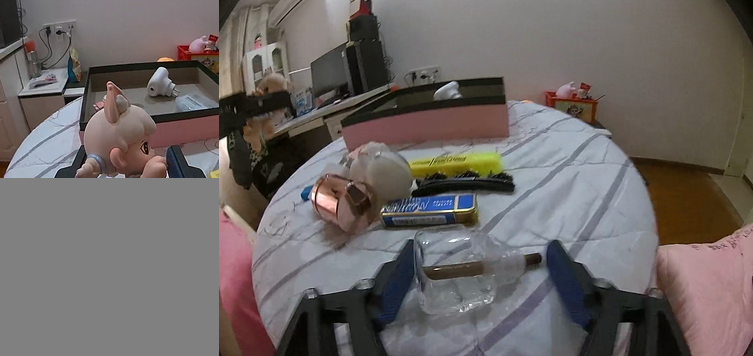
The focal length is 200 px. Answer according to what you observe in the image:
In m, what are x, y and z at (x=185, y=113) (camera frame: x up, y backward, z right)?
(-0.036, -0.280, 0.109)

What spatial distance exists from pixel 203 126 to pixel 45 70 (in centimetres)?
134.0

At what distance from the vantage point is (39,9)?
1.33 metres

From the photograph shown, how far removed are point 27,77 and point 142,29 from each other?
876 mm

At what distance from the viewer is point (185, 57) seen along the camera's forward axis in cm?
131.7

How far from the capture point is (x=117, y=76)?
1.607 ft

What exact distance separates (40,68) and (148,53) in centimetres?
80.6

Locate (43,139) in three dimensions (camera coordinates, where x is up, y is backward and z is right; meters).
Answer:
(-0.087, -0.337, -0.116)

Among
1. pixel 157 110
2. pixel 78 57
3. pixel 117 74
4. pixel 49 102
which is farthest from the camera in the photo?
pixel 78 57

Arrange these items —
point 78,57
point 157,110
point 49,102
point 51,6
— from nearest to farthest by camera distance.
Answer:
point 157,110 < point 49,102 < point 51,6 < point 78,57

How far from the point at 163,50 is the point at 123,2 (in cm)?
45.7

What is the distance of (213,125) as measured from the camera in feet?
0.95

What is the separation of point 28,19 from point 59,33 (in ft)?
0.87

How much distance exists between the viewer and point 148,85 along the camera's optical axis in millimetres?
427

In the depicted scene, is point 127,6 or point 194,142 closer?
point 194,142

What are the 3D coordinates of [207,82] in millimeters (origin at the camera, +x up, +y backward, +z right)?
(17, -435, 225)

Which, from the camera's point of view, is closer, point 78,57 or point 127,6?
point 127,6

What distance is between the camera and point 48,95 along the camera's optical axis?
1.18m

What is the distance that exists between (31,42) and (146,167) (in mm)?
1417

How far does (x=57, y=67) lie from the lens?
1.50 m

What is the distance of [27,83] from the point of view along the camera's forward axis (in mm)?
1331

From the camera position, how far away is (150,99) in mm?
430
